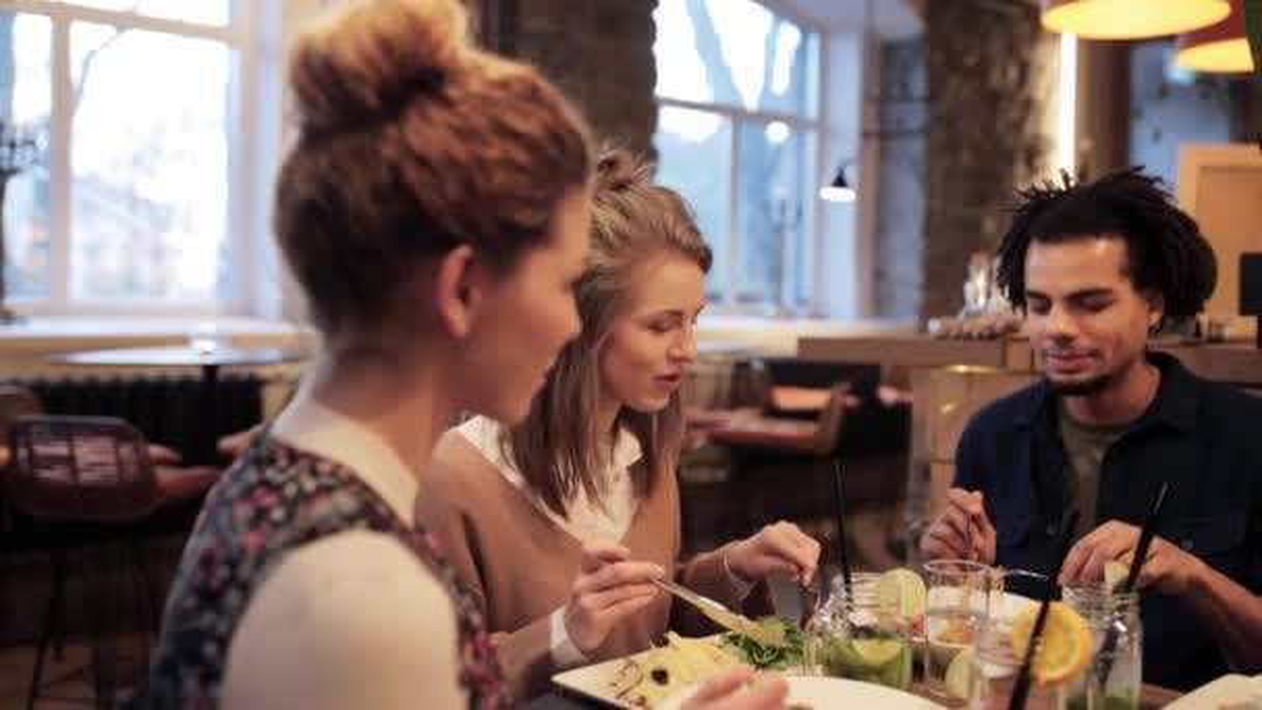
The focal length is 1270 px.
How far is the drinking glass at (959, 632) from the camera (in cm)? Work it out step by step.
Opposite edges: (960, 560), (950, 706)
Physical size ~ 16.4 cm
Size in the image = sqrt((960 - 950)**2 + (706 - 560)**2) = 146 px
Depth = focal length * physical size / size in the image = 1270 * 16.4 / 146 = 142.7 cm
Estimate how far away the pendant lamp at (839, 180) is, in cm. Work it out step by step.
Opposite edges: (843, 161), (843, 202)
Physical size ~ 22.4 cm
Size in the image = 202 - 161 = 41 px
Depth = focal length * physical size / size in the image = 1270 * 22.4 / 41 = 693.9 cm
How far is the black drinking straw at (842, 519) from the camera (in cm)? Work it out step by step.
Opposite edges: (835, 455), (847, 596)
Physical size ~ 16.5 cm
Size in the image = sqrt((847 - 835)**2 + (596 - 455)**2) = 142 px
Depth = focal length * physical size / size in the image = 1270 * 16.5 / 142 = 147.6 cm
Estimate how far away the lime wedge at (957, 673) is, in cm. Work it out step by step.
Opposite edges: (963, 647), (958, 699)
Physical size ~ 5.6 cm
Size in the image = sqrt((963 - 958)**2 + (699 - 647)**2) = 52 px
Depth = focal length * physical size / size in the image = 1270 * 5.6 / 52 = 136.8 cm
